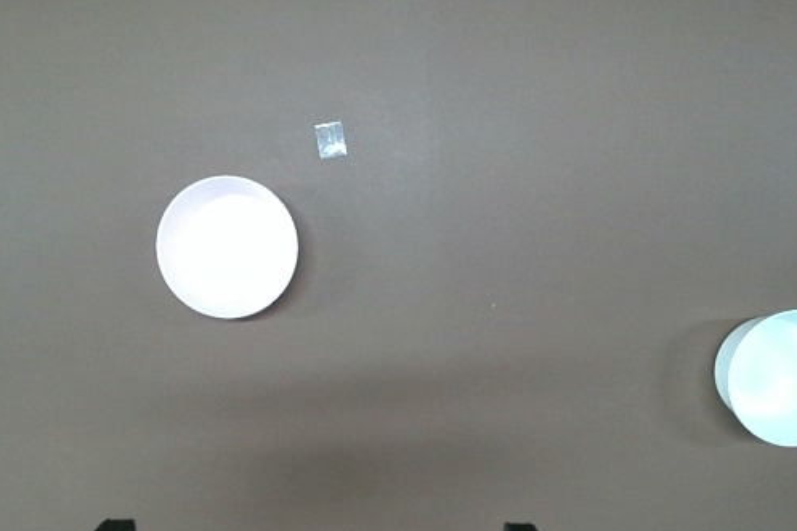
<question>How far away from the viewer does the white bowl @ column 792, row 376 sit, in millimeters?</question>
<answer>~563 millimeters</answer>
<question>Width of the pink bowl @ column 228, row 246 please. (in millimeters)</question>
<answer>~125 millimeters</answer>
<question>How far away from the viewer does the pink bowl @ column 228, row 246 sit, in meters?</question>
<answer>~0.561 meters</answer>
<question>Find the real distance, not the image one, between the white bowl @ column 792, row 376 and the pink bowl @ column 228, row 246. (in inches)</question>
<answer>~20.8 inches</answer>
